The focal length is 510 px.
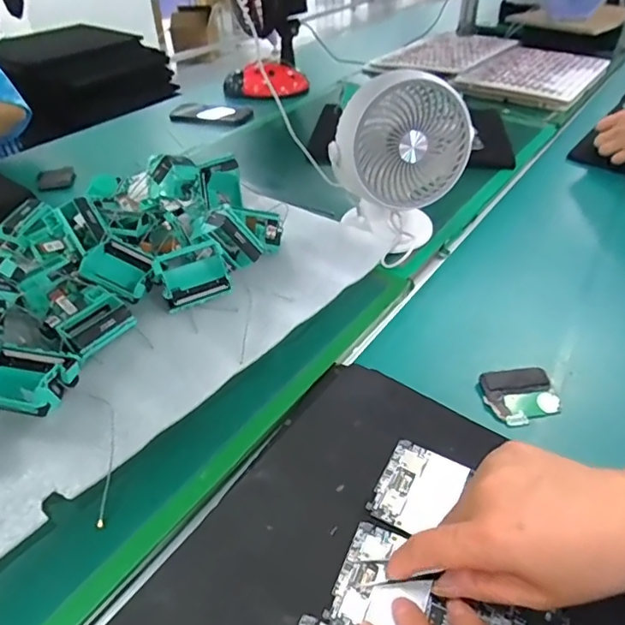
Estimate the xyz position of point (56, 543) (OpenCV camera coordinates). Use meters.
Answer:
(-0.177, 0.159, 0.352)

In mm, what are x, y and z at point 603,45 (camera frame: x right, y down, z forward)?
(847, -778, 1484)

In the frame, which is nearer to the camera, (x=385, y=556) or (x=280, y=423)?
(x=385, y=556)

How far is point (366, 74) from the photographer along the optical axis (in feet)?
4.15

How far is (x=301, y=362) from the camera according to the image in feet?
1.60

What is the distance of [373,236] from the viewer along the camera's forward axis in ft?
2.04

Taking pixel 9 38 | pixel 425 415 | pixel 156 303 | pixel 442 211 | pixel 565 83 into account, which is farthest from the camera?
pixel 9 38

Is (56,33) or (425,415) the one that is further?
(56,33)

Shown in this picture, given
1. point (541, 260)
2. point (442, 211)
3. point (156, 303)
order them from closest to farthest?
point (156, 303)
point (442, 211)
point (541, 260)

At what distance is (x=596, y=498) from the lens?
0.841ft

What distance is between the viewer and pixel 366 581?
12.29 inches

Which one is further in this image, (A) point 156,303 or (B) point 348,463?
(A) point 156,303

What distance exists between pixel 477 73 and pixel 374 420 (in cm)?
100.1

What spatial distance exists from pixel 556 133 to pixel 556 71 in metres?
0.28

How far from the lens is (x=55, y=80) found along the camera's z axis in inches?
44.81

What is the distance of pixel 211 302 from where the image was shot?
0.54 m

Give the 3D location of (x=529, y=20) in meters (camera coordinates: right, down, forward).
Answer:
(0.642, -0.863, 1.507)

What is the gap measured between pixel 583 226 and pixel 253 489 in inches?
27.25

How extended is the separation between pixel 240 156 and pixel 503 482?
81.8cm

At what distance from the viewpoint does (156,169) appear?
613 mm

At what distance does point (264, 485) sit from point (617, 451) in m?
0.30

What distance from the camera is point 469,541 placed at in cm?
26.4

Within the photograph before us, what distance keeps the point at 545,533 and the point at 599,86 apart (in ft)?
4.09
